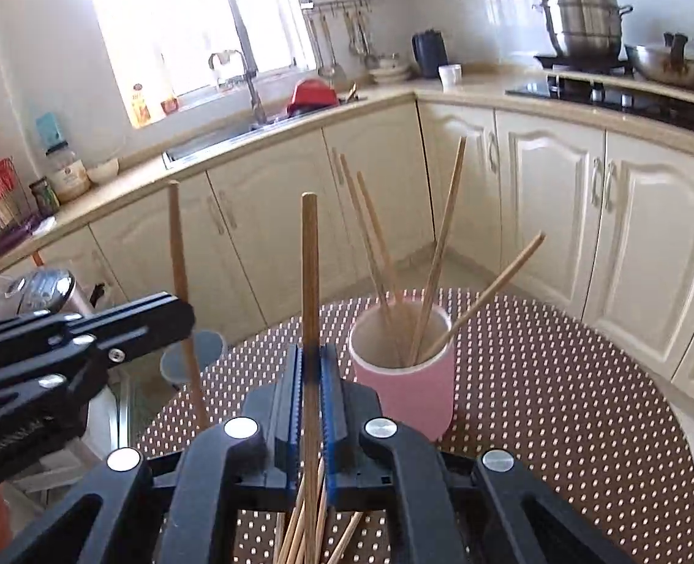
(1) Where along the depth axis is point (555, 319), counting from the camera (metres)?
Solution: approx. 0.358m
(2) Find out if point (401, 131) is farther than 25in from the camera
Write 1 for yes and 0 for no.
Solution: 1
